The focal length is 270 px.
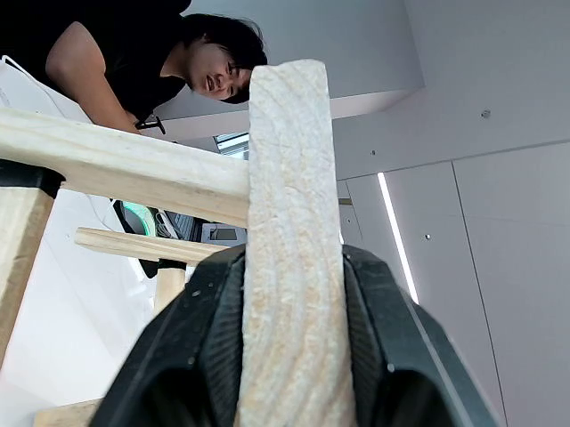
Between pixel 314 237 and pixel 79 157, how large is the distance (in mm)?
84

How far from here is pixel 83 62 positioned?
57.6cm

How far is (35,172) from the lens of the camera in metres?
0.095

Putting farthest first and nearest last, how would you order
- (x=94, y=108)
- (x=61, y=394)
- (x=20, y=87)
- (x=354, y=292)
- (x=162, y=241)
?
(x=94, y=108) > (x=20, y=87) > (x=61, y=394) > (x=162, y=241) > (x=354, y=292)

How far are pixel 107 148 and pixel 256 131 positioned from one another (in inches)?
2.04

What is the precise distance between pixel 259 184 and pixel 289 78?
0.043 m

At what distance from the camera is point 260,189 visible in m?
0.081

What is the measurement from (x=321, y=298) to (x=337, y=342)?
0.011m

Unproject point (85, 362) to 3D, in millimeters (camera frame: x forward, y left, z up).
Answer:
(296, 226, -143)

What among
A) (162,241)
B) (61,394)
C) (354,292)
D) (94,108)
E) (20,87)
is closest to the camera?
(354,292)

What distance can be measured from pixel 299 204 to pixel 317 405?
0.050 metres

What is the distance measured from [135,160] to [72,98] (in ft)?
2.262

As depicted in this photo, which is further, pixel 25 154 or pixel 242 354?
pixel 25 154

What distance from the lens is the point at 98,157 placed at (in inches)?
3.61

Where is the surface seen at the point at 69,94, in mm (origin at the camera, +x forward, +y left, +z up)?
(573, 473, 295)

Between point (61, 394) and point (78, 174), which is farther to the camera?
point (61, 394)

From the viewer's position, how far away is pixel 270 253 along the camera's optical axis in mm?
72

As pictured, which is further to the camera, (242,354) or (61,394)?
(61,394)

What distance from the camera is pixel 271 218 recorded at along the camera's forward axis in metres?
0.076

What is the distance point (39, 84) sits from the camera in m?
0.425

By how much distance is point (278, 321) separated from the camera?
66 mm

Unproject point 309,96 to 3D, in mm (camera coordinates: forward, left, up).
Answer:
(93, -6, 47)

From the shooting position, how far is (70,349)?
0.284 m
